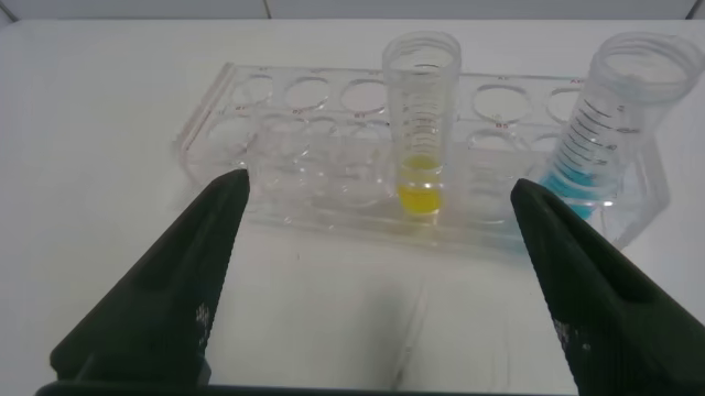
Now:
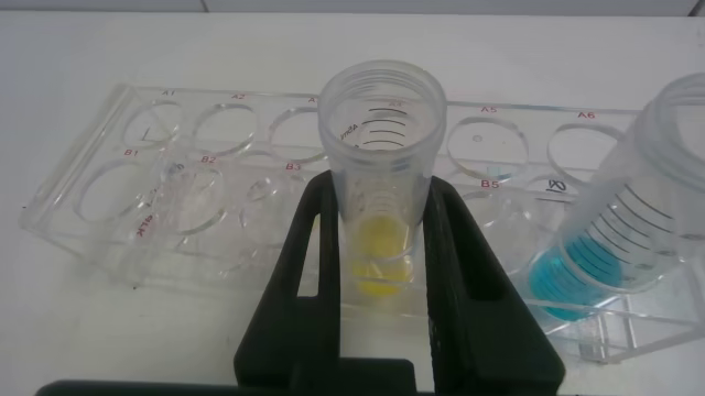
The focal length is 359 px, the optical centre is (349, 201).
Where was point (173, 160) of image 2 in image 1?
[271, 112]
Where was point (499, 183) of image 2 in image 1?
[509, 125]
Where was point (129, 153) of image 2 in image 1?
[239, 108]
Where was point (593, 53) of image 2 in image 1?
[590, 38]
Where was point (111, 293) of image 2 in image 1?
hidden
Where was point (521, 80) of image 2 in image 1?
[531, 58]
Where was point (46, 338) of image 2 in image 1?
hidden
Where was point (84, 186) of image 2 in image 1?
[207, 131]
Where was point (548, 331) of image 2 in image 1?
hidden
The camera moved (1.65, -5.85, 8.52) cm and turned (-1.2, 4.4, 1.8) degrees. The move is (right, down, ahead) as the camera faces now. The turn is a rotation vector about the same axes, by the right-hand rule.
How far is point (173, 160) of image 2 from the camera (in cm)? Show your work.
Same point in image 1: (271, 112)
Lens distortion: small
Corrected for the turn = (271, 112) rotated by (1.2, -4.4, -1.8) degrees = (238, 105)
Parallax in x = 238 - 173 = 65 px
Pixels from centre = 238 - 349 = -111 px
Depth = (focal length * move right - pixels from centre * move ahead) / parallax = (359 * 1.65 - (-111) * 8.52) / 65 = (592.35 - (-945.72)) / 65 = 1538.07 / 65 = 23.7 cm
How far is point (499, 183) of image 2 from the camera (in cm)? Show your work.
Same point in image 1: (509, 125)
Lens distortion: small
Corrected for the turn = (509, 125) rotated by (1.2, -4.4, -1.8) degrees = (475, 115)
Parallax in y = 115 - 183 = -68 px
Pixels from centre = 115 - 201 = -86 px
Depth = (focal length * move down - pixels from centre * move ahead) / parallax = (359 * (-5.85) - (-86) * 8.52) / (-68) = (-2100.15 - (-732.72)) / (-68) = -1367.43 / (-68) = 20.1 cm
